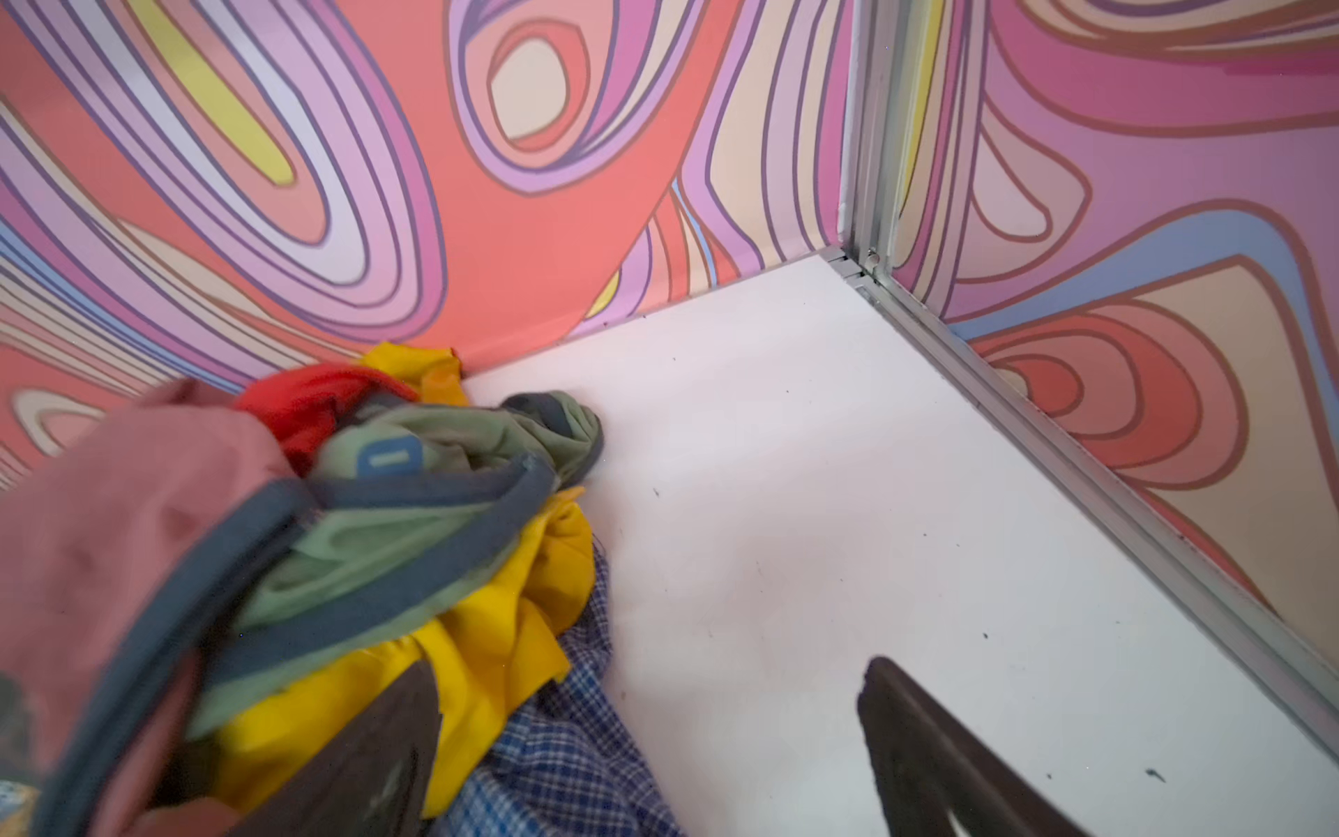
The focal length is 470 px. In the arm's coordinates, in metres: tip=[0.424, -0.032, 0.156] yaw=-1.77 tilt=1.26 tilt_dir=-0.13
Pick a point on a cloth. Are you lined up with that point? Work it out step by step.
Cloth: at (560, 780)
Going straight down, the gripper lands at: (720, 803)
Offset right in the picture ~ -0.054 m
Offset up in the picture ~ 0.003 m
Picture right, in the arm's axes = (cos(yaw), sin(yaw)) = (cos(-1.77), sin(-1.77)) = (-0.198, -0.980)
Picture up, in the arm's axes = (-sin(yaw), cos(yaw)) = (0.980, -0.198)
Move = offset right * picture right + offset up * picture up = -0.054 * (-0.198, -0.980) + 0.003 * (0.980, -0.198) = (0.014, 0.052) m
New position = tip + move = (0.424, -0.032) + (0.014, 0.052) = (0.438, 0.020) m
Length of the move = sqrt(0.014**2 + 0.052**2) = 0.054 m
Lined up (within 0.02 m)? 0.054 >= 0.02, so no
